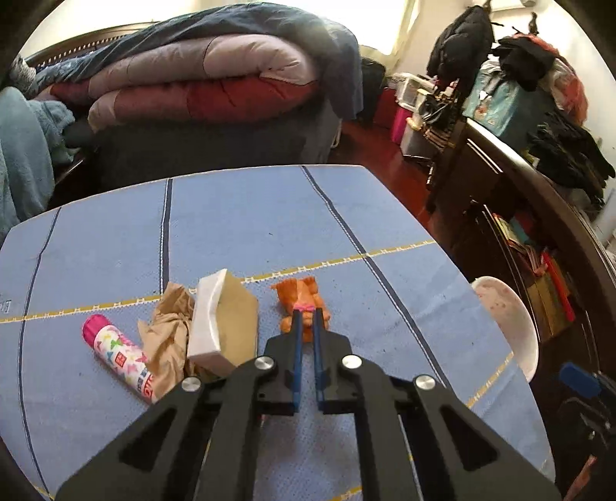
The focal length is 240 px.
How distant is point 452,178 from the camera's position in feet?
3.402

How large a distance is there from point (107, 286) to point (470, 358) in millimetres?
298

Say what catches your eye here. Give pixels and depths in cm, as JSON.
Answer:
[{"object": "bench", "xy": [239, 215], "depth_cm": 20.8}, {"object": "orange toy", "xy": [298, 298], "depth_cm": 14.2}, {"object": "bed", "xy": [216, 89], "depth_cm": 29.5}]

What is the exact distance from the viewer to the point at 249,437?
45 mm

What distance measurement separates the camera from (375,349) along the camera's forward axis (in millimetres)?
148

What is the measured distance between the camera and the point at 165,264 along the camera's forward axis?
158 mm

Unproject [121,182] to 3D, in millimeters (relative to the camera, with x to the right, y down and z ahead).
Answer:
(-464, -183, 427)

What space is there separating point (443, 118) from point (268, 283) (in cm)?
167.6

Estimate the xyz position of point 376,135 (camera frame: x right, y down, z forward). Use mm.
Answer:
(668, -1201, 2070)

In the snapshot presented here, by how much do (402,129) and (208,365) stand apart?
241.0cm

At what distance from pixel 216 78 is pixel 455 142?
4.238 feet

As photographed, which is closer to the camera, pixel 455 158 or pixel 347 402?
pixel 347 402

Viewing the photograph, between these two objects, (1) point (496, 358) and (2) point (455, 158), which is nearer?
(1) point (496, 358)

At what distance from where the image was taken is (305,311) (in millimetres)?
134

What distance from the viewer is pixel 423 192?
1458mm

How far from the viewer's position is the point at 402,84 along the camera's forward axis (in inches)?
65.67

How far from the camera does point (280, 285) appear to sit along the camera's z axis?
0.474 feet

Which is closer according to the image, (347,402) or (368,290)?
(347,402)
